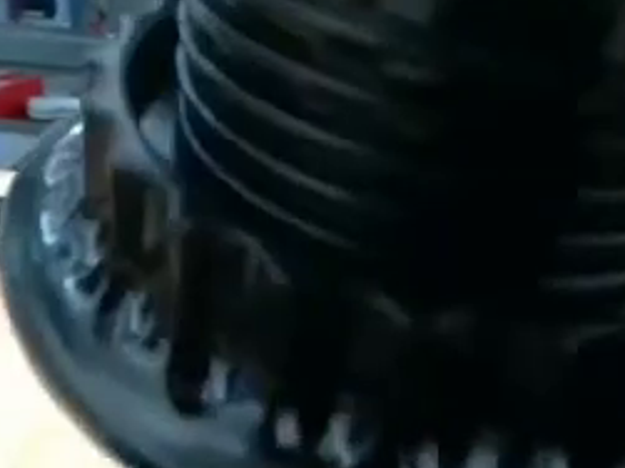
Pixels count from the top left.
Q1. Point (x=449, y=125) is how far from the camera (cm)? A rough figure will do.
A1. 5

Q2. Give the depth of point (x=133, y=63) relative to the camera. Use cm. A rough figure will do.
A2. 6

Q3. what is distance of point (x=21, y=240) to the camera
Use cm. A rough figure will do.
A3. 6

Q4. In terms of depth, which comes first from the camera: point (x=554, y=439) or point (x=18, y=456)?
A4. point (x=554, y=439)

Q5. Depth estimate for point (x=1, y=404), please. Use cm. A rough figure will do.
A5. 41

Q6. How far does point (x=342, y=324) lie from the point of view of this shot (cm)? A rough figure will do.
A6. 5

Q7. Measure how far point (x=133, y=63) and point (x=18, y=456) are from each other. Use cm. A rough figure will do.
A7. 35

